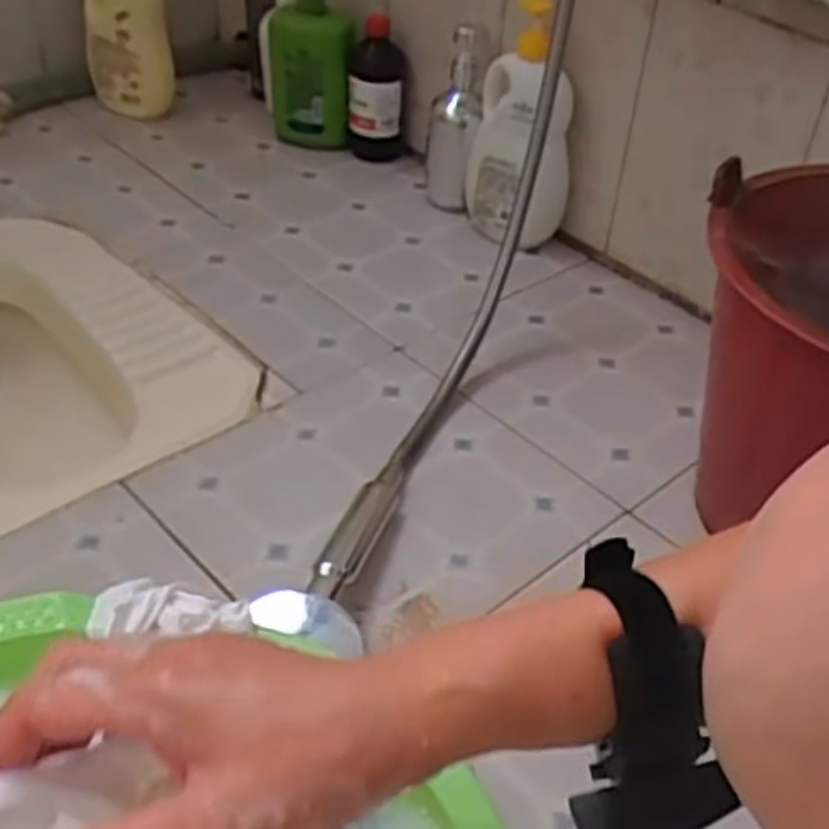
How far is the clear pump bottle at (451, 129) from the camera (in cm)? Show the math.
Edge pixels: (472, 24), (438, 208)
Actual size ~ 22.0 cm
Size in pixels = sqrt((472 - 438)**2 + (208 - 24)**2) = 187 px
Focal length ~ 960 px
Depth = focal length * actual size / size in pixels = 960 * 22.0 / 187 = 112.9 cm
